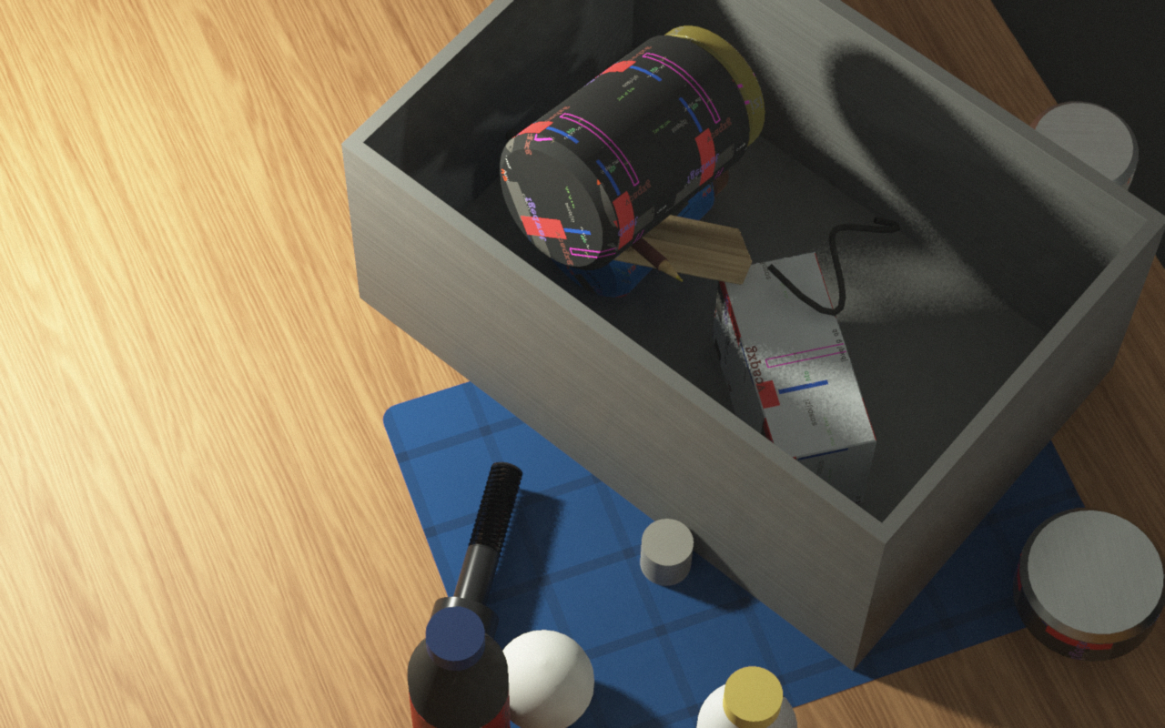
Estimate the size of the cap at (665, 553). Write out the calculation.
True span ≈ 3.9 cm
Opposite edges: (663, 585), (669, 519)
Apparent span = √((669 - 663)² + (585 - 519)²) = 66 px
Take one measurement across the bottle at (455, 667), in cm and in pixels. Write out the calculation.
True span ≈ 5.1 cm
Opposite edges: (408, 667), (507, 667)
Apparent span = 507 - 408 = 99 px
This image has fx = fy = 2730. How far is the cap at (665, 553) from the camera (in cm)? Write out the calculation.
Depth = focal length × true span / apparent span = 2730 × 3.9 / 66 = 161.3 cm
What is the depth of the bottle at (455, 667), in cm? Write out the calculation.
Depth = focal length × true span / apparent span = 2730 × 5.1 / 99 = 140.6 cm
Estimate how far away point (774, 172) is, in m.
1.72
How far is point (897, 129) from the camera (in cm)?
161.4
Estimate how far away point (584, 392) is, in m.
1.54
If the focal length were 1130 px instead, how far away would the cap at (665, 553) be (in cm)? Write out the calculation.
Depth = focal length × true span / apparent span = 1130 × 3.9 / 66 = 66.8 cm
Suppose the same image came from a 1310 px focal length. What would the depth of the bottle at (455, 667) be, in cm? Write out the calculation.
Depth = focal length × true span / apparent span = 1310 × 5.1 / 99 = 67.5 cm
